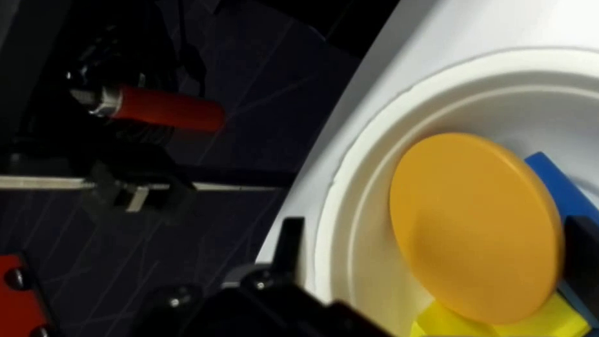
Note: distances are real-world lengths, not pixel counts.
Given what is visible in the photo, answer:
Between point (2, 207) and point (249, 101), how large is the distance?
5.202 ft

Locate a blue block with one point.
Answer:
(552, 175)

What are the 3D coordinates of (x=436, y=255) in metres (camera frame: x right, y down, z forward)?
(0.055, 0.035, 0.184)

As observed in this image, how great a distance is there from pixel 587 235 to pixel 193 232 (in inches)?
57.16

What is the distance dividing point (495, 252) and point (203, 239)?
54.52 inches

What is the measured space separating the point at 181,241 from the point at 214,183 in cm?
134.6

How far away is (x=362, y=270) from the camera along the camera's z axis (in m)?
0.20

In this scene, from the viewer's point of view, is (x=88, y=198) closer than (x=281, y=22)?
Yes

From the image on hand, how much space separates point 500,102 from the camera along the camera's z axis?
168 millimetres

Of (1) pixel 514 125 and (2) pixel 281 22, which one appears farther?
(2) pixel 281 22

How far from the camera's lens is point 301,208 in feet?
0.91

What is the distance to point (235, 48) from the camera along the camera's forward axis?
1442 mm

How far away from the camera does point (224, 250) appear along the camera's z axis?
142.9 cm

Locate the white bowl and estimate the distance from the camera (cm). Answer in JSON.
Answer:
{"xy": [339, 217], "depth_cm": 19.4}

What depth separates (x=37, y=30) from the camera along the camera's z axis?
6.87 inches

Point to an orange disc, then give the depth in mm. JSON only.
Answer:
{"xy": [474, 230], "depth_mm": 167}

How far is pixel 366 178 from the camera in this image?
192 mm

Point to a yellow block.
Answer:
[543, 321]

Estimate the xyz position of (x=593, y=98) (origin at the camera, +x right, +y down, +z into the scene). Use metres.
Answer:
(0.097, -0.023, 0.149)

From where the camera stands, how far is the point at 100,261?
182.5 centimetres

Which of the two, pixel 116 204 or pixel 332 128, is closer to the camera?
pixel 116 204
